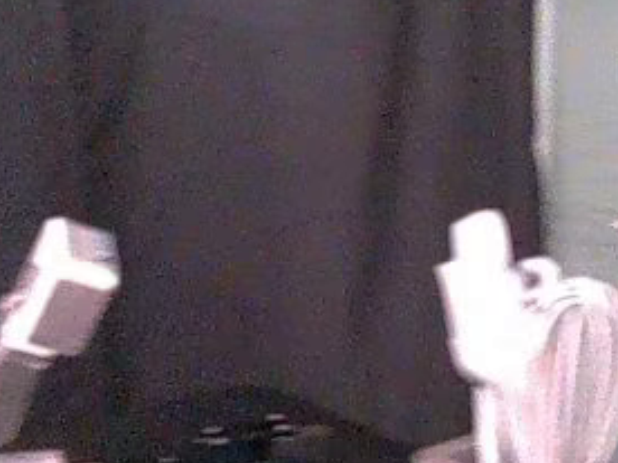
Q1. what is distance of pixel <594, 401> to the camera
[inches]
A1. 12.7 inches

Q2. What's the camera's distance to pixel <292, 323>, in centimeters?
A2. 94.9 centimeters

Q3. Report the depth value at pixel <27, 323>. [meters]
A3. 0.354 meters

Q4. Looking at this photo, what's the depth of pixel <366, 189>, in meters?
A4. 0.943 meters

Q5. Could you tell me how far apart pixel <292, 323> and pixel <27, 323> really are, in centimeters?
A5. 60.5 centimeters

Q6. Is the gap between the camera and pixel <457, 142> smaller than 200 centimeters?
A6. yep

